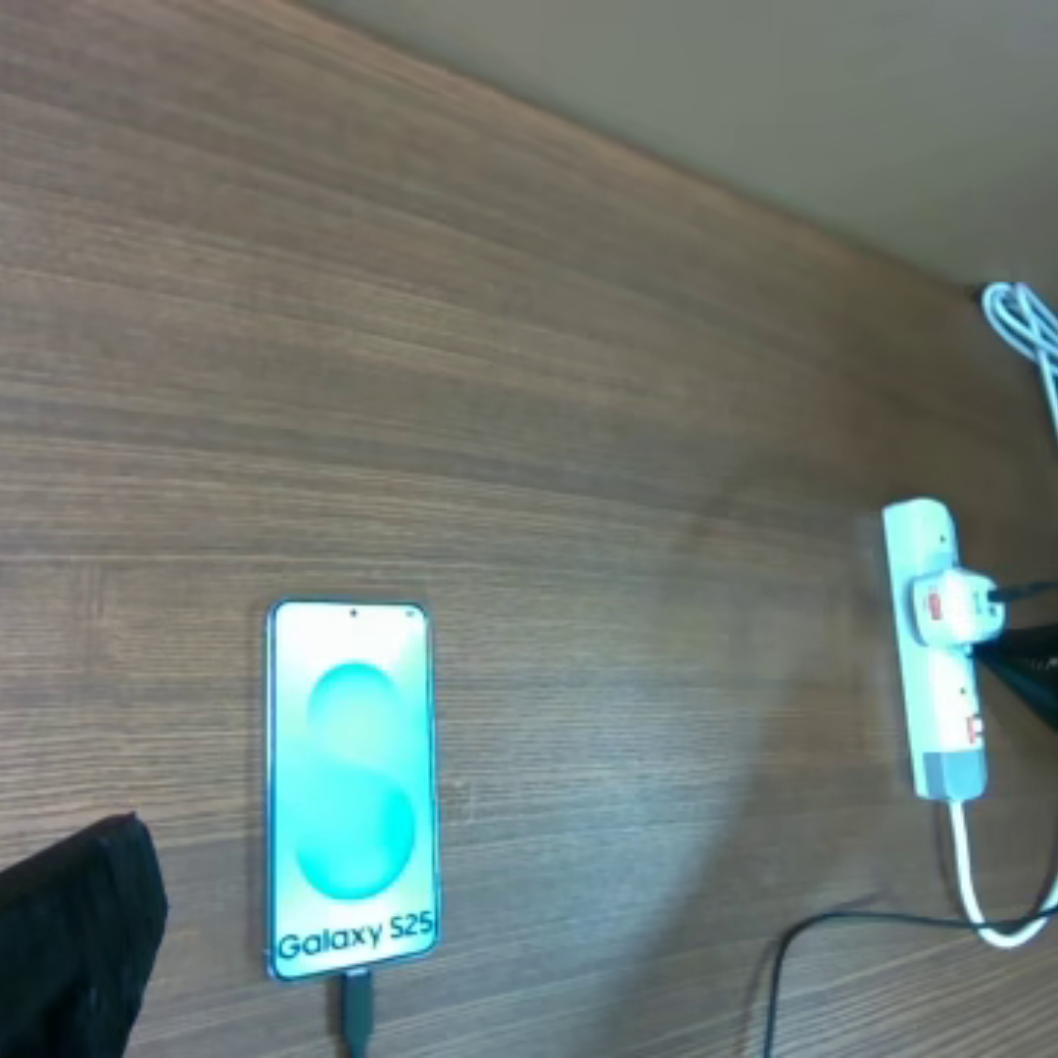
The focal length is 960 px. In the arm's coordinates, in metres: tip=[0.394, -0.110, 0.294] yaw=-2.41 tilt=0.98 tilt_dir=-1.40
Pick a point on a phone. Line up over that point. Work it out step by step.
Phone: at (351, 806)
Going straight down, the gripper lands at: (72, 846)
Error right in the picture: about 0.097 m
Error up in the picture: about 0.017 m
Picture right, in the arm's axes = (cos(yaw), sin(yaw)) = (cos(-2.41), sin(-2.41)) = (-0.744, -0.668)
Picture up, in the arm's axes = (-sin(yaw), cos(yaw)) = (0.668, -0.744)
Move = error right * picture right + error up * picture up = 0.097 * (-0.744, -0.668) + 0.017 * (0.668, -0.744) = (-0.061, -0.077) m
New position = tip + move = (0.394, -0.110) + (-0.061, -0.077) = (0.333, -0.187) m
Distance to move = sqrt((-0.061)^2 + (-0.077)^2) = 0.098 m
Lined up to begin with (within 0.02 m)? 0.098 >= 0.02, so no
